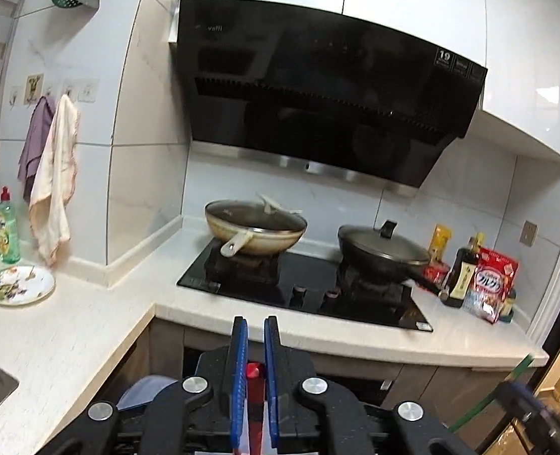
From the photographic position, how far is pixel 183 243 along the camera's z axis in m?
1.09

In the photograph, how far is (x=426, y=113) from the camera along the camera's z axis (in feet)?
2.59

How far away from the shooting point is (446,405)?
77.3 centimetres

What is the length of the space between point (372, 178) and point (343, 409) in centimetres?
119.9

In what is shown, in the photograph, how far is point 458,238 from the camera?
1235 millimetres

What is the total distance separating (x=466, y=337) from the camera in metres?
0.80

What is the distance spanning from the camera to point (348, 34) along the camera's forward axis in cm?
69.0

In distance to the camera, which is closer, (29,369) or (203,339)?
(29,369)

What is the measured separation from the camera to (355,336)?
736 mm

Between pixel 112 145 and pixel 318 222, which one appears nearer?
pixel 112 145

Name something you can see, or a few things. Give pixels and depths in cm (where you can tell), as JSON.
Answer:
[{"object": "red chopstick", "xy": [254, 421]}, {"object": "patterned plate", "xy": [19, 279], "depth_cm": 57.5}]

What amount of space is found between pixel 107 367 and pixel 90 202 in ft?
1.29

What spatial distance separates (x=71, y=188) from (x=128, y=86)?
0.28 m

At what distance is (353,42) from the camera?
2.299 feet

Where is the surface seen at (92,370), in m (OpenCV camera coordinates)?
(-0.326, 0.248, 0.425)

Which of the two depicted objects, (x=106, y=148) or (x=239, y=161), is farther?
(x=239, y=161)

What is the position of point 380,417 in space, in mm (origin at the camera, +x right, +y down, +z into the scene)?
(26, 47, 64)

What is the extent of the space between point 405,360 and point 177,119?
3.338 ft
